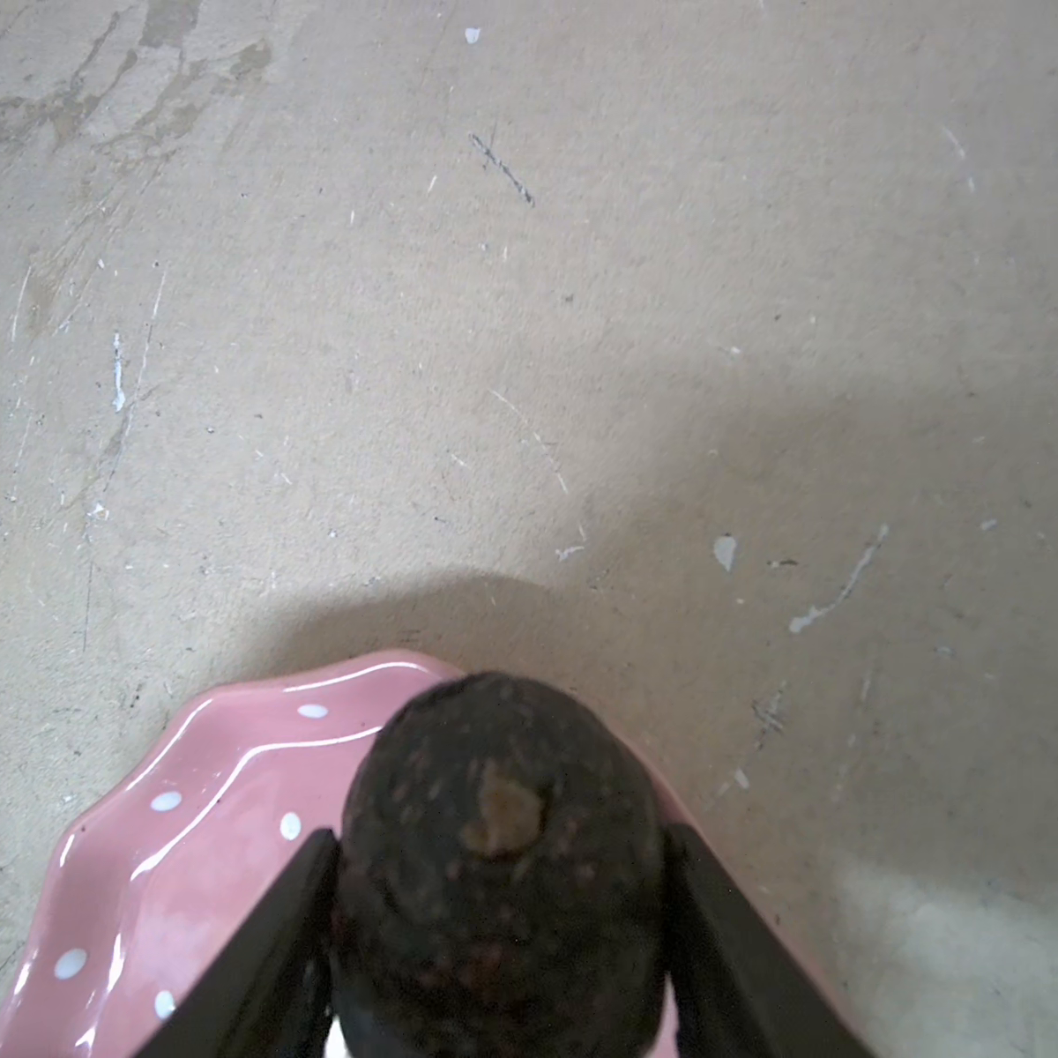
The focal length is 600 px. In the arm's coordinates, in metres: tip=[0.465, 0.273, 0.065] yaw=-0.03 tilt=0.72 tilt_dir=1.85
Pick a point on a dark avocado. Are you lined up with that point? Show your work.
Dark avocado: pixel (499, 871)
Going straight down, the gripper lands at: (490, 866)
Error right in the image ≈ 0.007 m
Error up in the image ≈ 0.006 m
Image right, in the arm's axes = (cos(yaw), sin(yaw)) = (cos(-0.03), sin(-0.03)) = (1.000, -0.030)
Image up, in the arm's axes = (-sin(yaw), cos(yaw)) = (0.030, 1.000)
Move = error right * image right + error up * image up = 0.007 * (1.000, -0.030) + 0.006 * (0.030, 1.000) = (0.007, 0.006) m
New position = tip + move = (0.465, 0.273) + (0.007, 0.006) = (0.472, 0.279) m
Length of the move = sqrt(0.007^2 + 0.006^2) = 0.009 m
Lined up (within 0.02 m)? 0.009 < 0.02, so yes
